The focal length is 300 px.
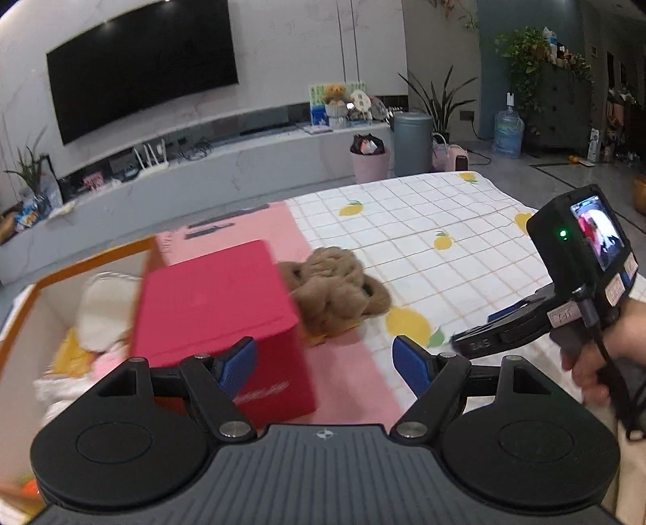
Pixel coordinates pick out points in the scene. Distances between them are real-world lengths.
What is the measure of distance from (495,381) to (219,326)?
0.150 metres

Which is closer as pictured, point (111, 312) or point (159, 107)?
point (111, 312)

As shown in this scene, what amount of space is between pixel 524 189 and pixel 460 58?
3.777 ft

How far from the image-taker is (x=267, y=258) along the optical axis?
0.748 ft

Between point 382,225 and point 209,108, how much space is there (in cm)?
156.8

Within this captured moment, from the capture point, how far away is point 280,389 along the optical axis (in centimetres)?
19.8

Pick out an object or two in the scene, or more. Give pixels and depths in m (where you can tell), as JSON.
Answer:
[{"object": "orange-rimmed box", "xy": [28, 299]}, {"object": "red box", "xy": [214, 307], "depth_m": 0.187}]

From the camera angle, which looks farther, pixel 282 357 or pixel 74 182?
pixel 74 182

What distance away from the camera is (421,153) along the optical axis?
5.171 ft

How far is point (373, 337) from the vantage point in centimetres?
30.3

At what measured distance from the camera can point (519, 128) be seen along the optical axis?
1852 millimetres

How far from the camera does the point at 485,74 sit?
1.802 metres

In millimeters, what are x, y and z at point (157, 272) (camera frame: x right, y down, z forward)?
(-141, 1, 228)

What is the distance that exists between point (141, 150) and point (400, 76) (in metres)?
1.758

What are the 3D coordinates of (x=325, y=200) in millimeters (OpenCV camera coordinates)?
(2, -136, 574)

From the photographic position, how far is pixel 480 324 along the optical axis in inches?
11.65

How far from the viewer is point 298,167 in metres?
1.643

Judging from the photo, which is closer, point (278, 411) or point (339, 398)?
point (278, 411)
